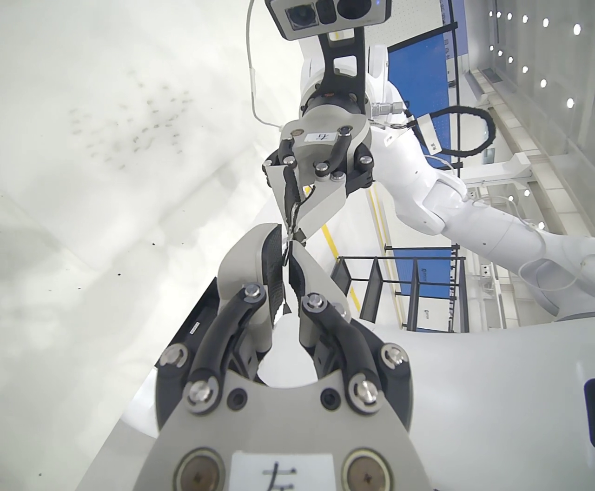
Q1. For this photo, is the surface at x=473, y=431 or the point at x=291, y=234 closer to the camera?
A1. The point at x=291, y=234

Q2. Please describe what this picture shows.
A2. A wrist-camera view shows two robotic grippers facing each other with their fingertips nearly meeting above a pale surface, with a white robotic arm and an indoor facility in the background.

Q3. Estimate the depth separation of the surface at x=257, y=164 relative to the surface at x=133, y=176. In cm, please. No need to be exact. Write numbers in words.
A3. Sixteen centimetres

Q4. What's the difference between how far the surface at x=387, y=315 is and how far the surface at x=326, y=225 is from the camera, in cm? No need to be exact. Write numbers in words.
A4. One hundred seventy-eight centimetres

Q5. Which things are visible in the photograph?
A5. Two grey and black grippers, a white robotic arm, a camera module, cables, a pale surface, a dark metal frame and blue panels are visible.

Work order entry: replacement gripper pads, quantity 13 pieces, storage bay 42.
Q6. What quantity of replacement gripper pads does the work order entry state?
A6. 13 pieces

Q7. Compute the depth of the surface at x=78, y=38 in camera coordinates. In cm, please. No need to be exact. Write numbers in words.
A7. Seventeen centimetres

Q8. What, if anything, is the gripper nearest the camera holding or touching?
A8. Apparently a small, thin, dark item

